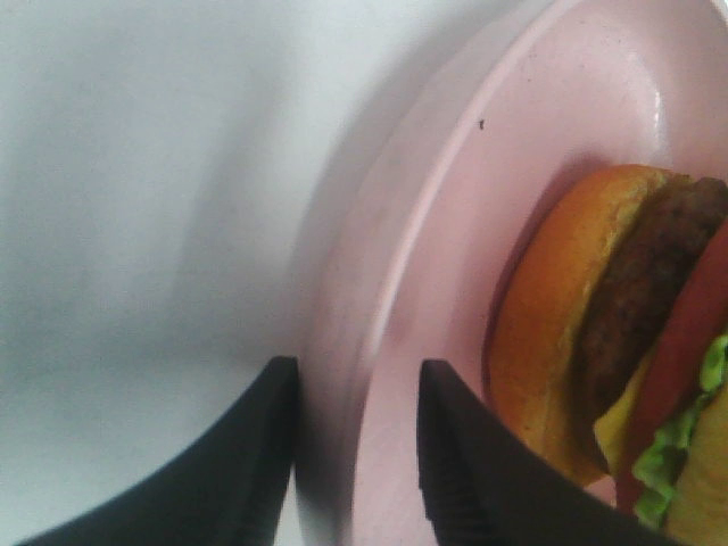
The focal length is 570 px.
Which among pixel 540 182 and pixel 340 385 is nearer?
pixel 340 385

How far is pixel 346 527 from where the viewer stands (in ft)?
0.323

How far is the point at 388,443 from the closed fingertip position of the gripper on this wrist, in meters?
0.033

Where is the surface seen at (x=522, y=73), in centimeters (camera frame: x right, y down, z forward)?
(4.1, -4.6, 14.8)

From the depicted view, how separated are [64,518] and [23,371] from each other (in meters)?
0.030

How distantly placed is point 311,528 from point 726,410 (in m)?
0.089

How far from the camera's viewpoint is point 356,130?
12.7cm

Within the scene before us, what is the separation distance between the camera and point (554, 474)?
79mm

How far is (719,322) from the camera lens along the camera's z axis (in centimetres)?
12.4

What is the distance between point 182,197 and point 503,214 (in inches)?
3.41

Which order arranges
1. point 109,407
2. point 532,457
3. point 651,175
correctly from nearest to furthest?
point 532,457 → point 109,407 → point 651,175

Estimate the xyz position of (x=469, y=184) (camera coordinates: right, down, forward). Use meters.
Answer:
(0.027, -0.017, 0.145)

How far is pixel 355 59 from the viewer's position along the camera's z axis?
12.4 cm

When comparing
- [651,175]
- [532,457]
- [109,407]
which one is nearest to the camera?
[532,457]

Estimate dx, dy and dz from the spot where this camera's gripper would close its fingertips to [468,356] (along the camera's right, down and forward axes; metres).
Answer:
(0.029, -0.002, 0.039)

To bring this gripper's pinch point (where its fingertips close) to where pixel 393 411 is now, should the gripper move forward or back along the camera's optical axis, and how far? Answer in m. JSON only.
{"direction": "forward", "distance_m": 0.025}

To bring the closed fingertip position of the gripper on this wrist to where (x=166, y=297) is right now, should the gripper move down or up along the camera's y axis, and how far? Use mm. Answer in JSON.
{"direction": "up", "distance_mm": 23}

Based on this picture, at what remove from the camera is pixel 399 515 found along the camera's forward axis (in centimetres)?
15.7

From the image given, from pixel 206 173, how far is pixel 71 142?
0.023 metres

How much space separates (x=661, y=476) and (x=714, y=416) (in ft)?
0.062

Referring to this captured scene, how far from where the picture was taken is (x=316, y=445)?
0.339ft

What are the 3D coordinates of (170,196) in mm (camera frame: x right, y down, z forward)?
(-36, -10, 105)

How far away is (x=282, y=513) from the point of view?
0.439ft

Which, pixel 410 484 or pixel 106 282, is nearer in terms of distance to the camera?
pixel 106 282

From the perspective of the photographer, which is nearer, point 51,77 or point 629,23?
point 51,77

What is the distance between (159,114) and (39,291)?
0.118 ft

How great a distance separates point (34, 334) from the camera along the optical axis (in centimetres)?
9.6
